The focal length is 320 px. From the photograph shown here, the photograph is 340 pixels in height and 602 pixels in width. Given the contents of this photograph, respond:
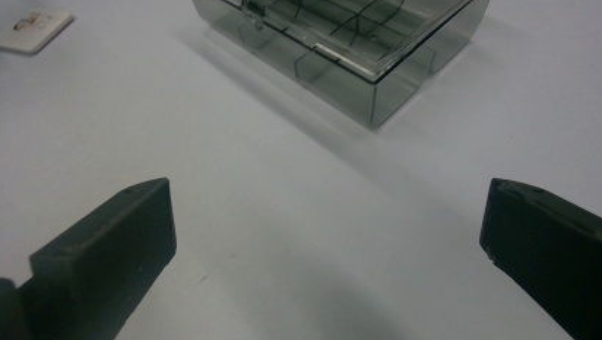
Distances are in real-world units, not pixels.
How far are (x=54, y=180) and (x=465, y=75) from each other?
28.5 centimetres

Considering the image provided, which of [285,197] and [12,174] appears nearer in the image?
[285,197]

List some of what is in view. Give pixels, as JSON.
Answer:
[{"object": "smoky transparent compartment box", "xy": [348, 44]}]

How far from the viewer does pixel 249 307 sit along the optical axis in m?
0.154

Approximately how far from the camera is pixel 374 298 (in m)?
0.149

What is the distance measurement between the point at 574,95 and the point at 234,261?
22.4 cm

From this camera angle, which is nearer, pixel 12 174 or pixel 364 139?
pixel 364 139

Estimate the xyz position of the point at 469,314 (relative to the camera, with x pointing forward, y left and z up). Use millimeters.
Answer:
(141, -75, -64)

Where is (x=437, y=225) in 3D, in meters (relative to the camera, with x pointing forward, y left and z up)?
(0.163, -0.070, -0.029)

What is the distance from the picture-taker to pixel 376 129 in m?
0.200

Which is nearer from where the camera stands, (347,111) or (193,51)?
(347,111)

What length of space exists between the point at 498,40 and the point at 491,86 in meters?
0.047

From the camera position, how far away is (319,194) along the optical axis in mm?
181

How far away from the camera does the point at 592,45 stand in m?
0.211

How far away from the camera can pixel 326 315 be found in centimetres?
14.8

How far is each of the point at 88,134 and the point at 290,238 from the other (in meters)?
0.172

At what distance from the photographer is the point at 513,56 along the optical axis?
216 millimetres

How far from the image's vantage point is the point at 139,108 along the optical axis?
23.6 centimetres
